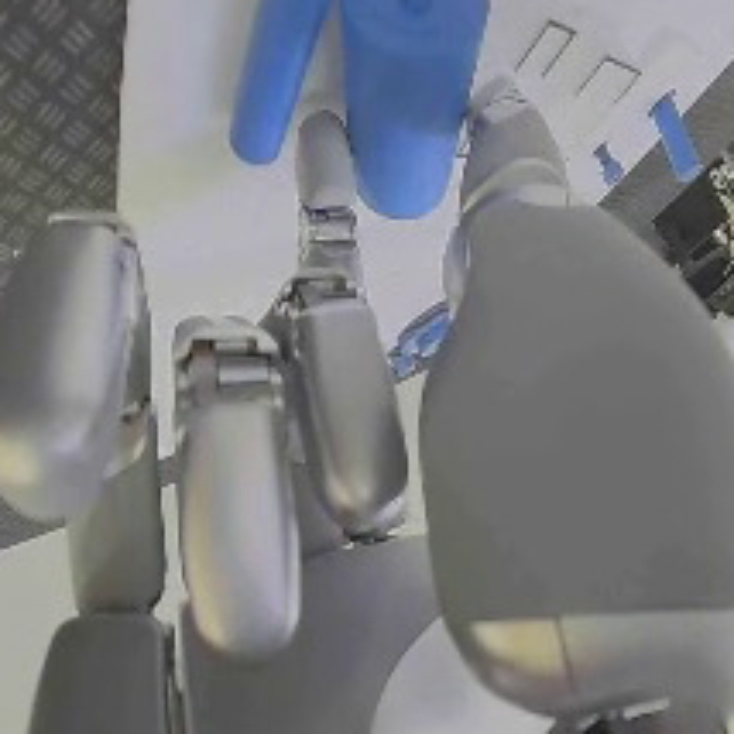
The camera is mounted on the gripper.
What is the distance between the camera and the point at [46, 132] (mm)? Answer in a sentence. From the look of it, the point at [46, 132] is 89 mm from the camera.
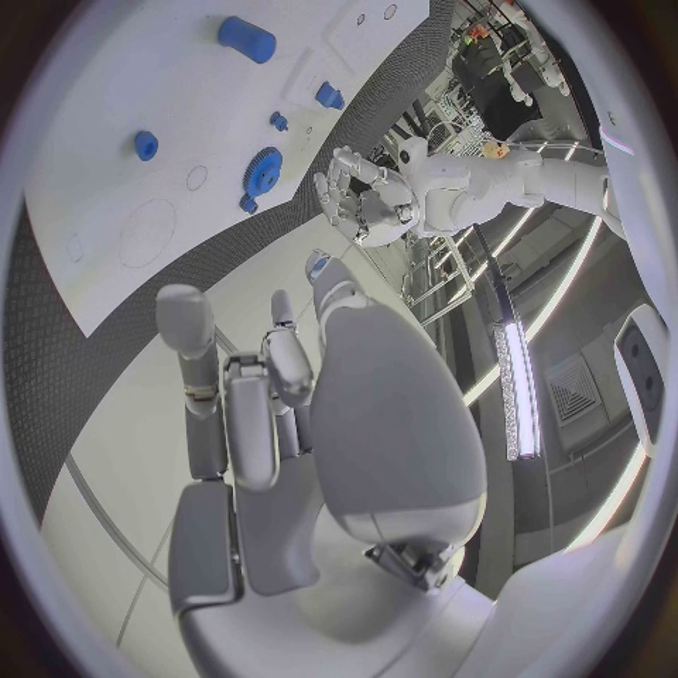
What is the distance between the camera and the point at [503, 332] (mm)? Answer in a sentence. From the look of it, the point at [503, 332] is 489 mm from the camera.
